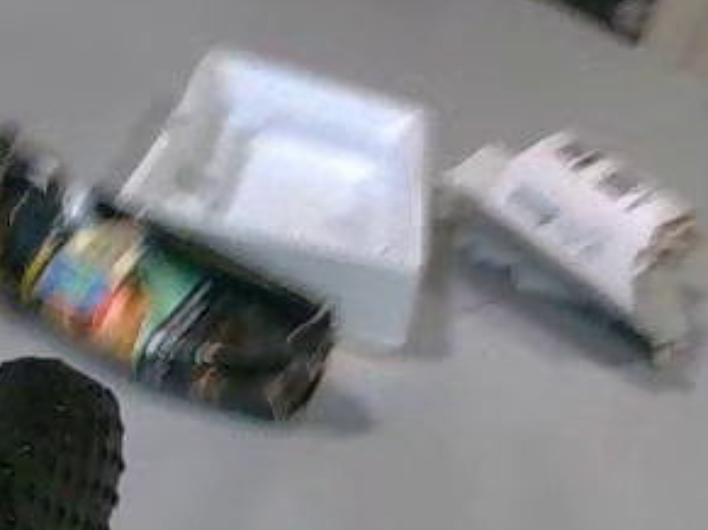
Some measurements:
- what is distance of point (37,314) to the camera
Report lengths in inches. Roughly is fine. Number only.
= 11
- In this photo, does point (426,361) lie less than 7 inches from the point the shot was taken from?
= Nope
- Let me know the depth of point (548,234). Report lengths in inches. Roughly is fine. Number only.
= 13
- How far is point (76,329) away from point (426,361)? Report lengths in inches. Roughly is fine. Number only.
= 5
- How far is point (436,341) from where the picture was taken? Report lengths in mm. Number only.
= 344
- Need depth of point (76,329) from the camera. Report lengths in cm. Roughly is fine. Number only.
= 28
